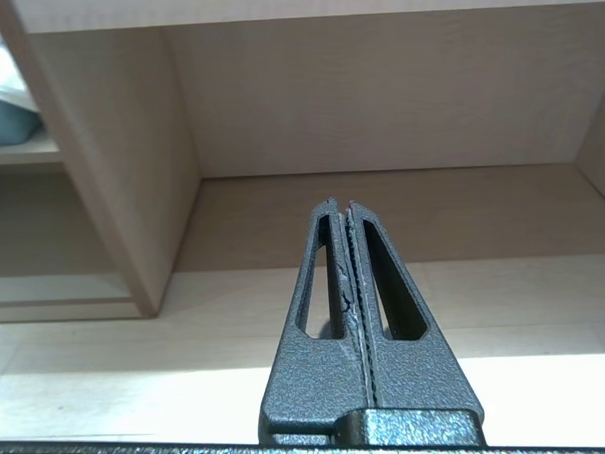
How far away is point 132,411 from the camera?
0.76 m

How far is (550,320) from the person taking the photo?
829 millimetres

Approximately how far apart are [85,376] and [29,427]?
117 millimetres

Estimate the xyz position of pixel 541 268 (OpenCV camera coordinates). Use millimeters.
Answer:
(559, 98, 929)

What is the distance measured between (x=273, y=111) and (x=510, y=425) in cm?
91.8

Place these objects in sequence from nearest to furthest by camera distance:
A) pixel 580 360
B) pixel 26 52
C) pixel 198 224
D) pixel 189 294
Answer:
pixel 26 52 < pixel 580 360 < pixel 189 294 < pixel 198 224

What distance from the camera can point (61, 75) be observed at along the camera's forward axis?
1.925 ft

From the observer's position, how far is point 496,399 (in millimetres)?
717

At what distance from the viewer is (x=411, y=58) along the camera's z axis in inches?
40.68

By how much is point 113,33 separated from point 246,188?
1.893 ft

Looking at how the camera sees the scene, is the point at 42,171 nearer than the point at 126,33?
No

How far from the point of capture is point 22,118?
650 millimetres

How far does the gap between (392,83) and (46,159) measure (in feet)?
2.69

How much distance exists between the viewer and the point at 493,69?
1.04m

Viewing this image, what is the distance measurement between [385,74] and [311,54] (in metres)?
0.20

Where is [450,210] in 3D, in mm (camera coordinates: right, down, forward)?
(404, -44, 1094)

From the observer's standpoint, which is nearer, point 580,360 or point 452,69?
point 580,360

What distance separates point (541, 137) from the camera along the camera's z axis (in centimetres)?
116.1

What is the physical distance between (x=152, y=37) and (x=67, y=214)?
50.5 centimetres

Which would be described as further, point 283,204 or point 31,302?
point 283,204

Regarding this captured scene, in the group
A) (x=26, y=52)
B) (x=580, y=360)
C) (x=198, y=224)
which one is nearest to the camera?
(x=26, y=52)

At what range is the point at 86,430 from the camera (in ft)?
2.37

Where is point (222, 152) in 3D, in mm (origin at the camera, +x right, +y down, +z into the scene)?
(-238, -223, 1231)
